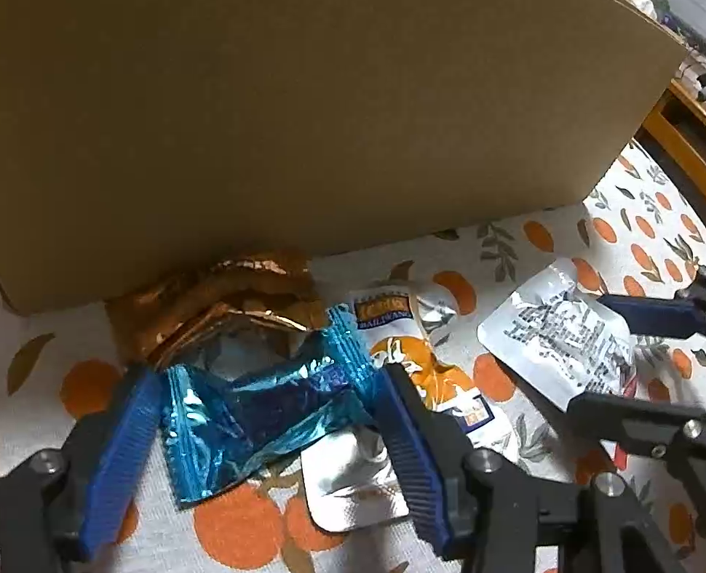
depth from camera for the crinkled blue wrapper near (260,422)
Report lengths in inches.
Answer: 4.5 inches
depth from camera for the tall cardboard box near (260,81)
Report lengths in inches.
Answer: 3.4 inches
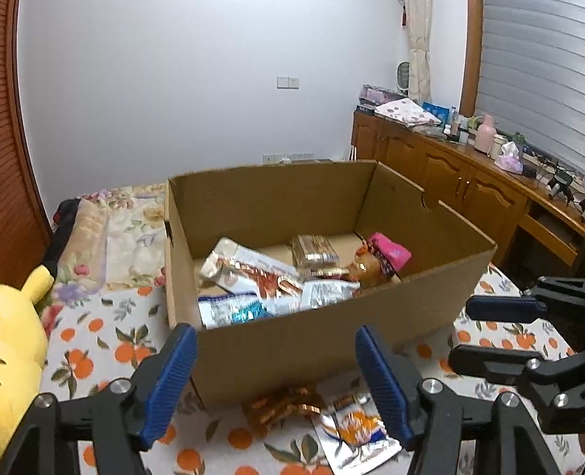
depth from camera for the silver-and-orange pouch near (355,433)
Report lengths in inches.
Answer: 7.5 inches
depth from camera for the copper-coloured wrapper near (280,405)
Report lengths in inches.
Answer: 8.1 inches
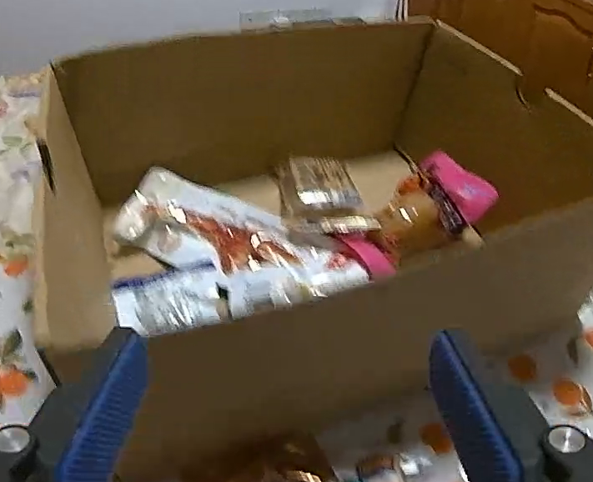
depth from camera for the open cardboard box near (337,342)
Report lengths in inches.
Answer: 7.4 inches
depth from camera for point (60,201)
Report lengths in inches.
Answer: 8.9 inches
